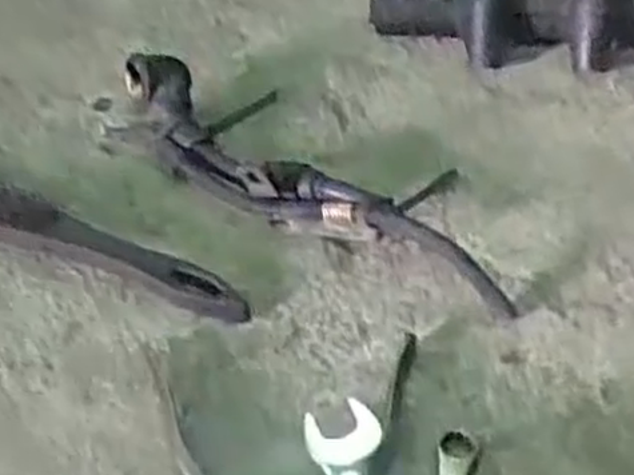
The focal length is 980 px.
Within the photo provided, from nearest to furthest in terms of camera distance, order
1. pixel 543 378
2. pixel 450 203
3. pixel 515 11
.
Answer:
pixel 543 378
pixel 450 203
pixel 515 11

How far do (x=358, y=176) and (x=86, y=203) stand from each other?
17.6 cm

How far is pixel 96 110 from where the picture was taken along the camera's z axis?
68.1 centimetres

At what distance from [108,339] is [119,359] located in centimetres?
1.7

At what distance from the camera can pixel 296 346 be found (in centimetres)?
54.3

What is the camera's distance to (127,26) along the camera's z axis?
73.6cm

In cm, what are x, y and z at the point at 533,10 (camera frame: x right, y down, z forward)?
(15.0, -15.8, 68.9)

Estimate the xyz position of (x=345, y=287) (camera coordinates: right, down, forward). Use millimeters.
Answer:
(16, 29, 573)

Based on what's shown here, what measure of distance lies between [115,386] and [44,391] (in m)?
0.040

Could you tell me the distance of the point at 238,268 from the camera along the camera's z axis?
566mm

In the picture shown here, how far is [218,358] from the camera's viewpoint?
1.769ft

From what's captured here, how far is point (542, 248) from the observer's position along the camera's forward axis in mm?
585

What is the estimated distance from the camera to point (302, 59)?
71.6 centimetres

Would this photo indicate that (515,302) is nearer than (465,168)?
Yes

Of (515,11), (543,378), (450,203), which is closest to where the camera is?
(543,378)

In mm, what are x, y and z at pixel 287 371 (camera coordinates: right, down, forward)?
(-16, 73, 532)

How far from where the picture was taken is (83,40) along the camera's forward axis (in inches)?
28.23

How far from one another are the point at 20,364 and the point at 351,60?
316 millimetres

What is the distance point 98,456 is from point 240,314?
113 mm

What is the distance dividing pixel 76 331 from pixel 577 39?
39.1 centimetres

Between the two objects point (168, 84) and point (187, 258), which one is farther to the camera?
point (168, 84)

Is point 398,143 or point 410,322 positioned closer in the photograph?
point 410,322

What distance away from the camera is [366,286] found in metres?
0.572
